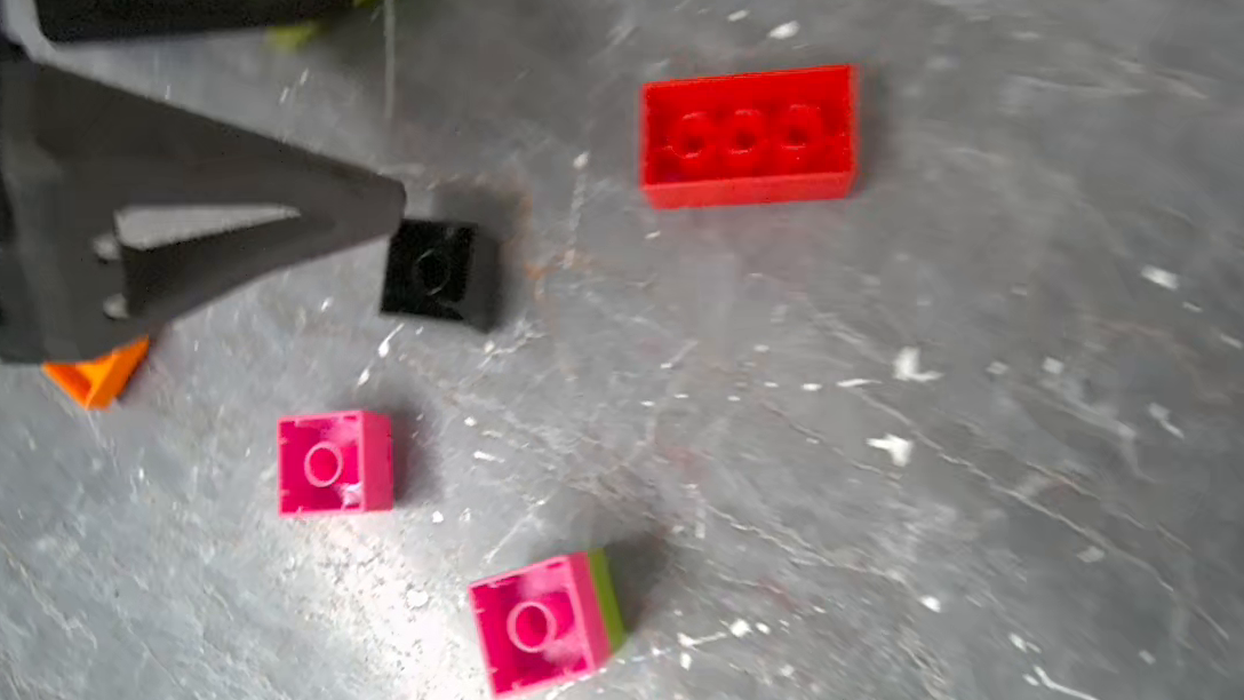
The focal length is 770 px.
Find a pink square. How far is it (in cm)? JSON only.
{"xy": [335, 450], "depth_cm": 25.3}
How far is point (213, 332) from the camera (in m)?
0.29
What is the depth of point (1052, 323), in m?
0.23
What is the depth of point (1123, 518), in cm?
22.9
